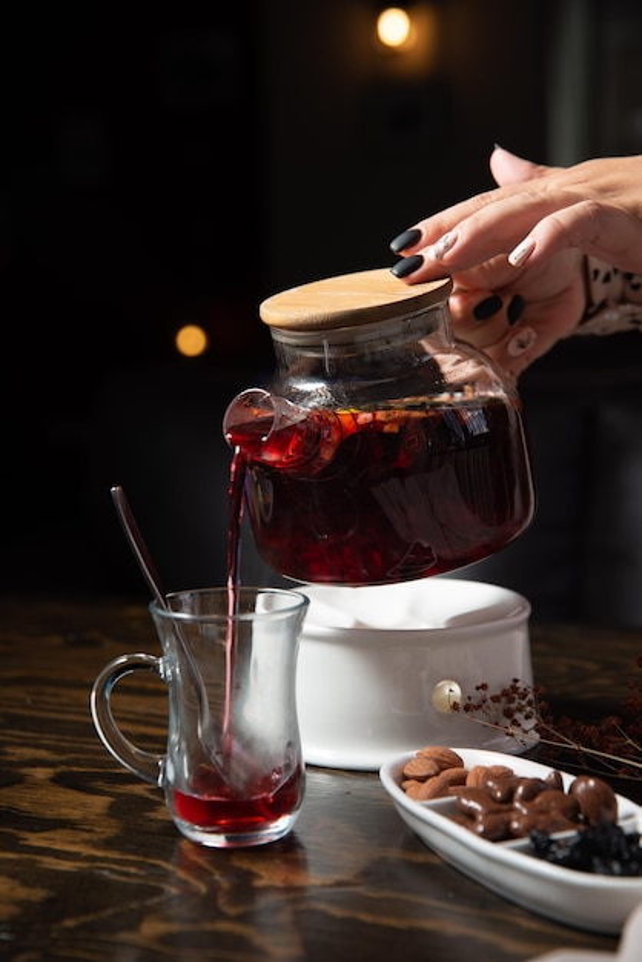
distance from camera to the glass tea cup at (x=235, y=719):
856 millimeters.
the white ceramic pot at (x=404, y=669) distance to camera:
962 millimeters.
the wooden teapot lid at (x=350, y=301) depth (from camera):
937 millimeters.
